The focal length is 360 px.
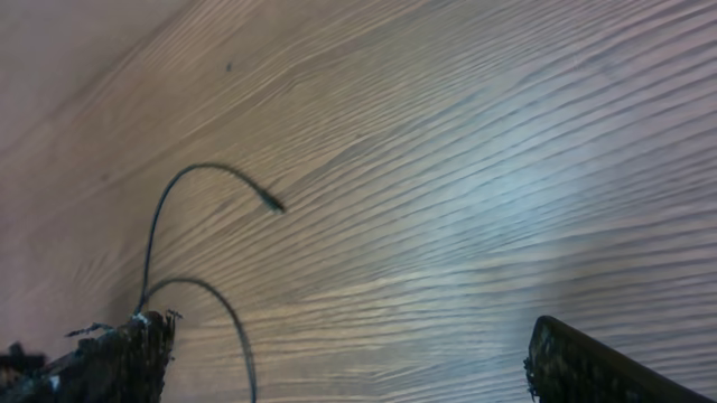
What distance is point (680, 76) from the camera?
8.91 inches

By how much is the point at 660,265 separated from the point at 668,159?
6.7 centimetres

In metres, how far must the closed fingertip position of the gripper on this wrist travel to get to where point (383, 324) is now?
0.22

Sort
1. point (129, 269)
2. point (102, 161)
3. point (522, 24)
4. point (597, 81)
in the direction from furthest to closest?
1. point (102, 161)
2. point (129, 269)
3. point (522, 24)
4. point (597, 81)

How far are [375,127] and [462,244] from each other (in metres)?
0.12

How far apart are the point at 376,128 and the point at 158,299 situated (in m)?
0.34

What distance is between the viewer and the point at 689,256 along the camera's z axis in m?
0.22

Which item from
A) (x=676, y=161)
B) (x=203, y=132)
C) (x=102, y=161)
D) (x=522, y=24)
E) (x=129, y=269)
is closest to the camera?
(x=676, y=161)

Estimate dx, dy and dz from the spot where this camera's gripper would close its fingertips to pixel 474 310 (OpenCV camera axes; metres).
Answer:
(0.090, 0.049, 0.178)

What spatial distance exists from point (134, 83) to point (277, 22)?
24.2 centimetres

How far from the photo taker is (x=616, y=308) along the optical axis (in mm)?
234

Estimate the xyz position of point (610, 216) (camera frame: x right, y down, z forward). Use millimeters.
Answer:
(168, 11, 238)

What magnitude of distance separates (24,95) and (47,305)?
31.6 cm

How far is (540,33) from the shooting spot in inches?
10.40

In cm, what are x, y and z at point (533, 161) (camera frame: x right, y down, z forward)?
(12.9, -2.8, 26.1)

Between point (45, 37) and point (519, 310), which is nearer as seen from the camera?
point (519, 310)

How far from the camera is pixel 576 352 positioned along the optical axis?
0.07 m

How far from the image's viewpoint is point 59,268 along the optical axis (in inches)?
21.29

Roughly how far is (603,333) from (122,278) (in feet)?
1.71

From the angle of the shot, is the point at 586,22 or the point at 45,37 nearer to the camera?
the point at 586,22

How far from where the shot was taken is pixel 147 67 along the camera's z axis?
1.557 feet

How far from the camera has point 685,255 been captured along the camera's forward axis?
22.0 cm

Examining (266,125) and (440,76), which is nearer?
(440,76)

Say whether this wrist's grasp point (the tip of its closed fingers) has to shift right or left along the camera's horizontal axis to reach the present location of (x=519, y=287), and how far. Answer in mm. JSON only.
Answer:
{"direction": "right", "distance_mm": 118}

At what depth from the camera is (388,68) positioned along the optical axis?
318 millimetres

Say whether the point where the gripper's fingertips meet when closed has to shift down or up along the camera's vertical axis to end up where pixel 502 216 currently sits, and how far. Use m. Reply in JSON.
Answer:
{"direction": "up", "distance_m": 0.023}

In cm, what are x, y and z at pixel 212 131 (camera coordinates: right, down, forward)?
(-16.3, -7.8, 41.2)
